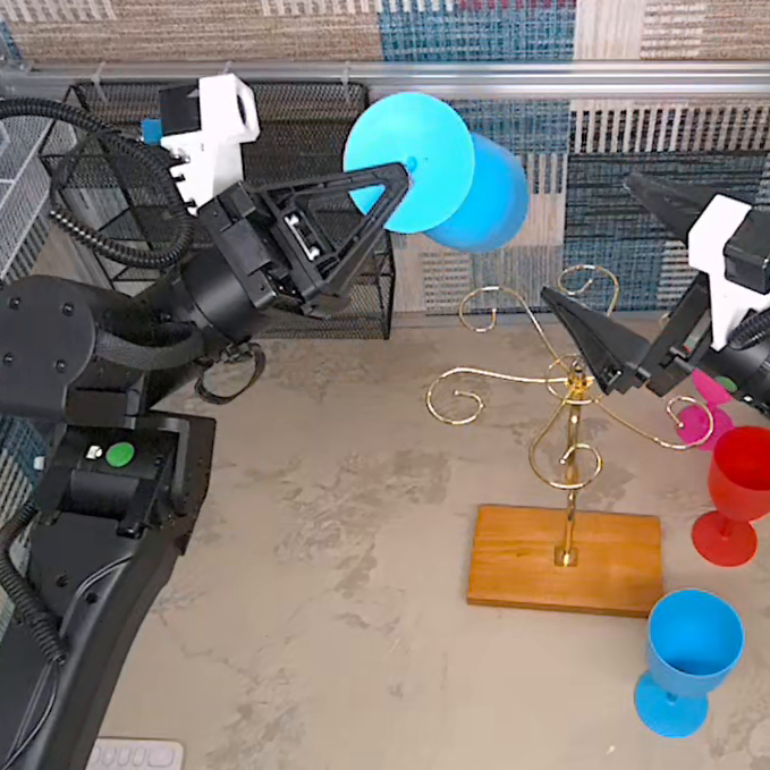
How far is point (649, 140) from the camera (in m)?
1.058
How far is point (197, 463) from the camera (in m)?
0.494
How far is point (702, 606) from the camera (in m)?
0.769
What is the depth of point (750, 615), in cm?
93.9
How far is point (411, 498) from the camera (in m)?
1.043
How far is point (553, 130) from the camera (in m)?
1.043
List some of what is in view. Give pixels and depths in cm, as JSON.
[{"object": "red wine glass", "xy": [749, 481], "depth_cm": 85.4}]
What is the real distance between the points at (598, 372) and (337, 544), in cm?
55.7
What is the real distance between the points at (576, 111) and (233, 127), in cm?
63.1
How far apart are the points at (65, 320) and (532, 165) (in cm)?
76.5
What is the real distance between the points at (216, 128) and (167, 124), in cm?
2.9
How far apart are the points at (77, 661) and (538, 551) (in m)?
0.600
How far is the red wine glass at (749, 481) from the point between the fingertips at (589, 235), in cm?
40.7
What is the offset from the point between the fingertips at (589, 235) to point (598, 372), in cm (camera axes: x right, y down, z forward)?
0.6, 8.7, -0.1
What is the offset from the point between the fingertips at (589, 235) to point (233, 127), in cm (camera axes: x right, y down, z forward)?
-20.3, -4.6, -7.1
